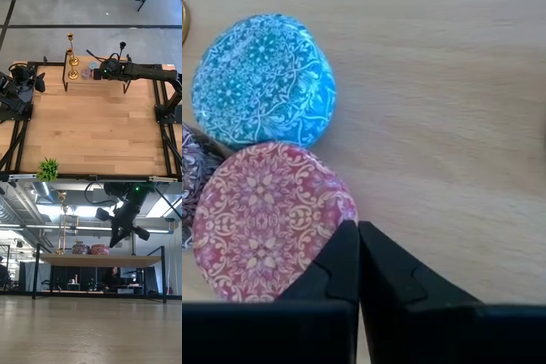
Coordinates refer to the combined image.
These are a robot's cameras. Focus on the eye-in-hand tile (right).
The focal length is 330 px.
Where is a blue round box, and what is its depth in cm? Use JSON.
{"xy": [266, 81], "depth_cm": 13.5}
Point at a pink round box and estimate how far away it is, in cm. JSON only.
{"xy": [271, 216], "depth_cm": 11.4}
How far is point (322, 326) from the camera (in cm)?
3.4
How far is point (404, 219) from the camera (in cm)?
14.0
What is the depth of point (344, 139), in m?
0.158
